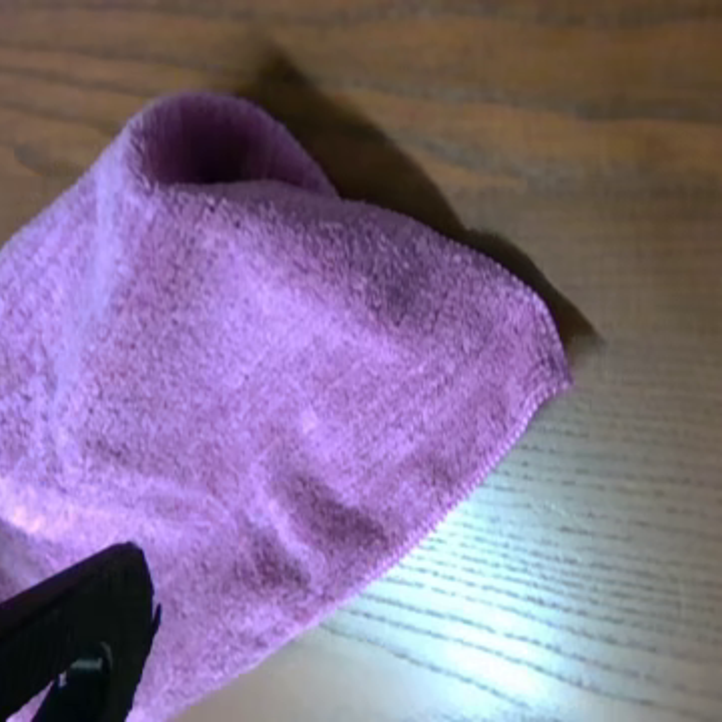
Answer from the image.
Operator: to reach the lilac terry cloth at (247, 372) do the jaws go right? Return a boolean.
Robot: false
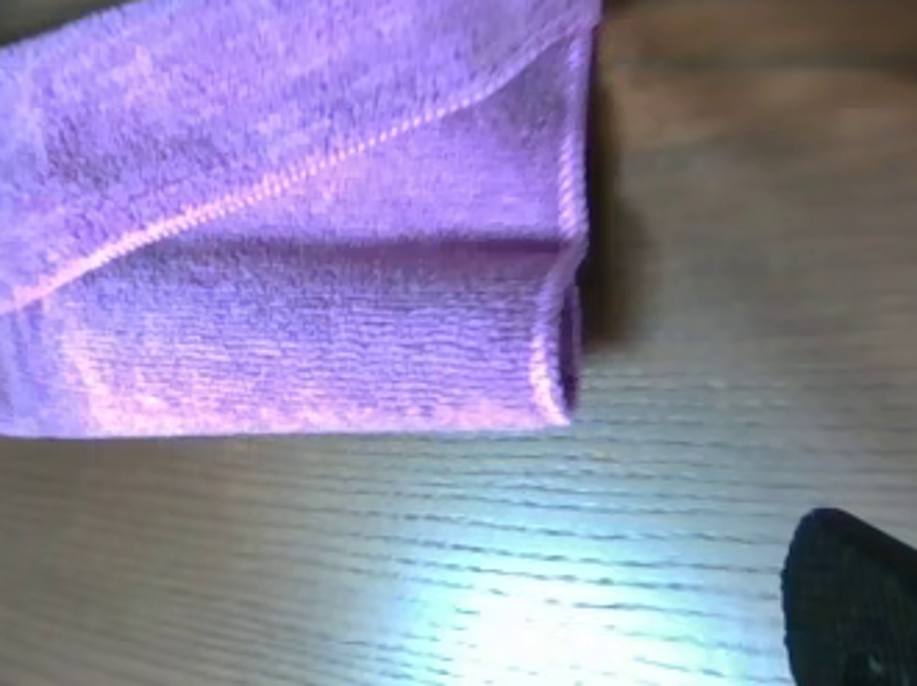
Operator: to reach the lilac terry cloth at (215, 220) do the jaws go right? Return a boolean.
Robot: false
